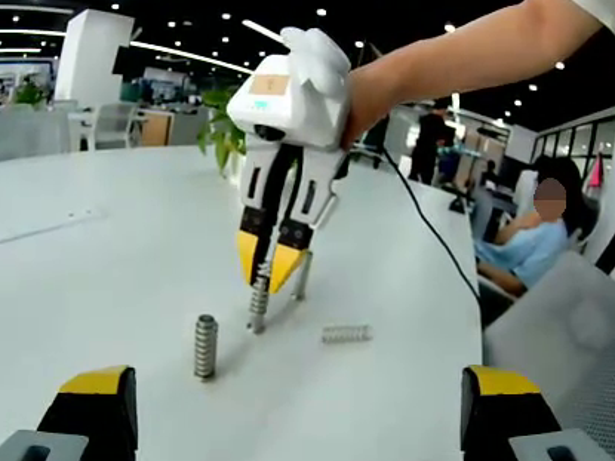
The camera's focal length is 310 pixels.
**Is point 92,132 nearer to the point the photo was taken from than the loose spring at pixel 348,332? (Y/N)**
N

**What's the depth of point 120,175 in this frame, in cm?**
Depth: 66.8 cm.

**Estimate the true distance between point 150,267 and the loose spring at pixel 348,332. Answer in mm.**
I get 238 mm.

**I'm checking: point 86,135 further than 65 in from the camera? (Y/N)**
Y

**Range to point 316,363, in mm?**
It's roughly 260 mm from the lens.

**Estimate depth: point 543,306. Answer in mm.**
About 281 mm from the camera.

